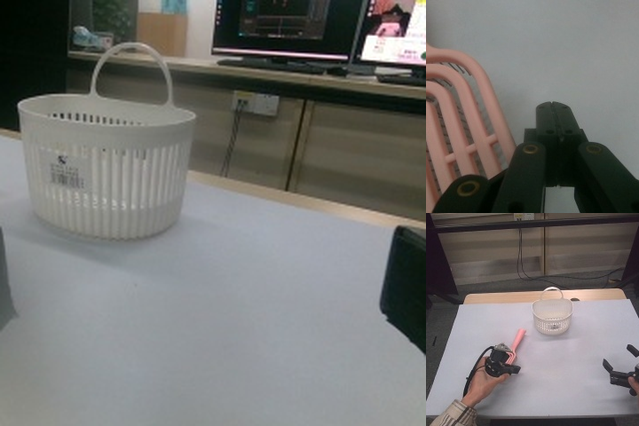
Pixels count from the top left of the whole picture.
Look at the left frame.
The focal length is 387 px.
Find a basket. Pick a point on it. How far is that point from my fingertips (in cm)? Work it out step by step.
Where the fingertips would meet: pixel (189, 234), depth: about 11.2 cm
Basket: pixel (107, 164), depth: about 29.7 cm
Ahead = object depth - fingertip depth = 29.7 - 11.2 = 18.5 cm
Right of the fingertips: about -4.9 cm
Down from the fingertips: about -4.3 cm
Distance = sqrt(ahead^2 + right^2 + down^2) = sqrt(18.5^2 + (-4.9)^2 + (-4.3)^2) = 19.6 cm
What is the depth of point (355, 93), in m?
1.292
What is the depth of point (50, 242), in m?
0.323
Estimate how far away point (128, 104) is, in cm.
38.5
